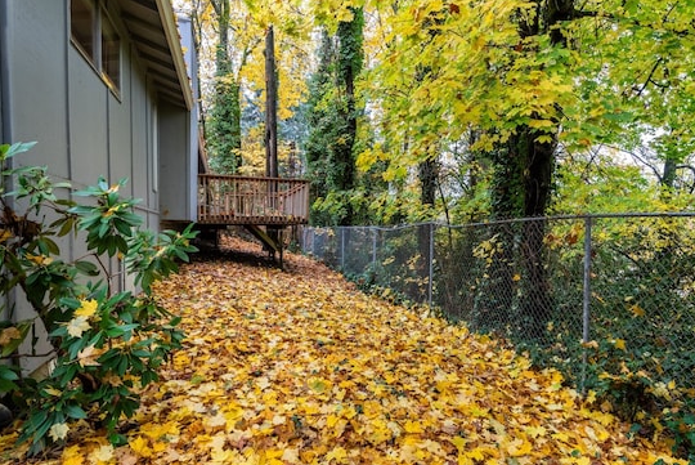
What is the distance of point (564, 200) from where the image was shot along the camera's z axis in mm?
6361

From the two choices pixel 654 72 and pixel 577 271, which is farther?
pixel 654 72

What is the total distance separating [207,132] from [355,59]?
35.5 feet

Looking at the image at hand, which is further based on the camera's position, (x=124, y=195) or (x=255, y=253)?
(x=255, y=253)

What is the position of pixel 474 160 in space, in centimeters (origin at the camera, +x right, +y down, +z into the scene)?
(294, -166, 878)

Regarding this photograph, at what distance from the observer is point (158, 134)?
380 inches

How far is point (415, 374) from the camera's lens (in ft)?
12.5

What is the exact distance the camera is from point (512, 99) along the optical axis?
12.6 ft

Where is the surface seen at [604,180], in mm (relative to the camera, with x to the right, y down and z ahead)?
(4899, -976, 7112)

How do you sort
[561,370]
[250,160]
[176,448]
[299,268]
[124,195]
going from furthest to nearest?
[250,160] → [299,268] → [124,195] → [561,370] → [176,448]

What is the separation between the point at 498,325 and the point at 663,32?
3.85 metres

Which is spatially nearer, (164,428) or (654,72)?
(164,428)

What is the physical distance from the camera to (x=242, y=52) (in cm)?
2051

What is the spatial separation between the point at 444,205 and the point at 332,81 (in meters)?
9.86

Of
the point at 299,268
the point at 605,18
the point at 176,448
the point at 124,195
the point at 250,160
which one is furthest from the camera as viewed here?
the point at 250,160

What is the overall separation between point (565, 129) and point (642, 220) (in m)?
1.24

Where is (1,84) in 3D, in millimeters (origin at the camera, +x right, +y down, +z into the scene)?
(-2353, -1006, 2770)

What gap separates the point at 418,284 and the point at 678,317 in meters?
4.32

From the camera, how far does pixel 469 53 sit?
3992 mm

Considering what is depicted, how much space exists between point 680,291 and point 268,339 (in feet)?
13.5

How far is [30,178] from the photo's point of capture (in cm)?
265

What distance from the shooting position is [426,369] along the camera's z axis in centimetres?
395

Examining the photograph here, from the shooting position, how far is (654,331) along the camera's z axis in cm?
306
